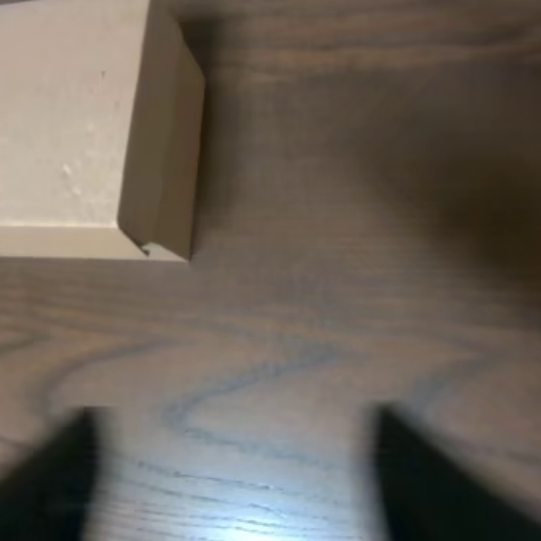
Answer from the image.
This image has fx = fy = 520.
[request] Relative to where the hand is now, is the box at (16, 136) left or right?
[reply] left
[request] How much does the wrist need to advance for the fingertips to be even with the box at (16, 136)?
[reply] 192 millimetres
